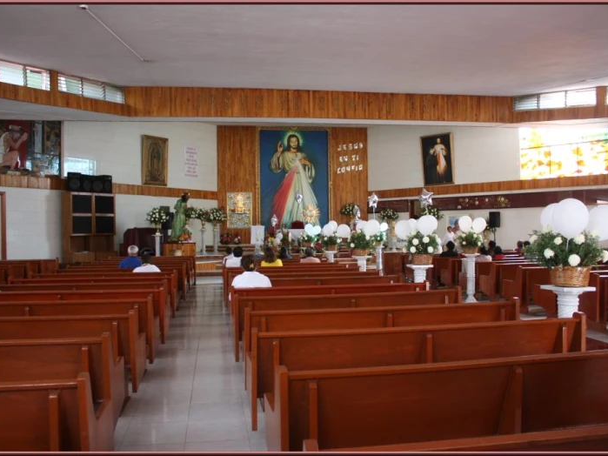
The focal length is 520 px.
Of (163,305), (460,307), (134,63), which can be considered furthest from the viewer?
(134,63)

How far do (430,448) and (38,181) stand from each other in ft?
45.4

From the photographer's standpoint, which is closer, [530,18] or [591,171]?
[530,18]

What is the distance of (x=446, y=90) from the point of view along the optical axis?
37.5 ft

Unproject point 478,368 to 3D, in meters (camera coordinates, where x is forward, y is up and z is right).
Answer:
(2.28, -0.62, 0.77)

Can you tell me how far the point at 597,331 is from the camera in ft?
20.5

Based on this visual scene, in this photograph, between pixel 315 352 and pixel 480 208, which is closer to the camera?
pixel 315 352

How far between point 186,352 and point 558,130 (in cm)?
1406

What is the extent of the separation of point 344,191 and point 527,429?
750 inches

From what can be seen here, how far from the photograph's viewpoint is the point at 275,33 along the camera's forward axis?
792 centimetres

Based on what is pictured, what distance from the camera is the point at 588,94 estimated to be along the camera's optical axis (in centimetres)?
1177

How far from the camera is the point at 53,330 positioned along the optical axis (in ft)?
12.2

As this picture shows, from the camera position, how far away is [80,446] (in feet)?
7.19

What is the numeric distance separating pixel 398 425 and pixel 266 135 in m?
19.4

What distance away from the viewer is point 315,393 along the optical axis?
2.10m

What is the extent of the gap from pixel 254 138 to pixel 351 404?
19214 millimetres

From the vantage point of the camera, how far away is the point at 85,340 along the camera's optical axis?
2.99m

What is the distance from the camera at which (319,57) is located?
30.0ft

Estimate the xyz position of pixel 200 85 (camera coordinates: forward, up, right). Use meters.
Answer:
(10.74, 2.95, -2.14)

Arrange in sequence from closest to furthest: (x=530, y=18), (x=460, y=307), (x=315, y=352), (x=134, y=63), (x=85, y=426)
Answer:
(x=85, y=426) < (x=315, y=352) < (x=460, y=307) < (x=530, y=18) < (x=134, y=63)

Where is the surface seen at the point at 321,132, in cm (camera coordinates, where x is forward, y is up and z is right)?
(2136, 392, 72)

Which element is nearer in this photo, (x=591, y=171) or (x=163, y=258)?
(x=163, y=258)

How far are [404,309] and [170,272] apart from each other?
16.1 feet
